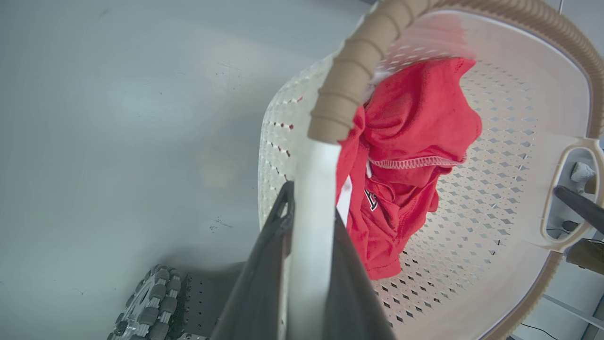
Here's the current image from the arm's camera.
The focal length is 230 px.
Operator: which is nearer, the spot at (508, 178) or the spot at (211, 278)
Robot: The spot at (508, 178).
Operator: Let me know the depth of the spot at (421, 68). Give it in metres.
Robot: 0.145 m.
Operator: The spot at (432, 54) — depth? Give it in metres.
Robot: 0.141 m.
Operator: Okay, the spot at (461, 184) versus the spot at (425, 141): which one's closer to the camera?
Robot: The spot at (425, 141).
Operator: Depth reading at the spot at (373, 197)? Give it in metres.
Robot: 0.181 m.
